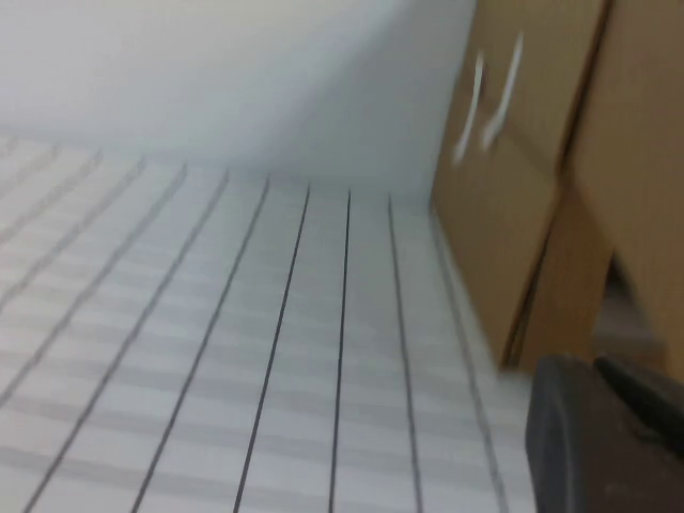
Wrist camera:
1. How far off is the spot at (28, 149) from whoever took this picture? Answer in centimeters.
70.1 cm
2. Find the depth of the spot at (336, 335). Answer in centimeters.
46.8 cm
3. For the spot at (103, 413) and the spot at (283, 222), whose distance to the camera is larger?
The spot at (283, 222)
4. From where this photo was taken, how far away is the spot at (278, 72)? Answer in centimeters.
69.3 cm
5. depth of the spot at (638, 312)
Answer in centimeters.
42.5 cm
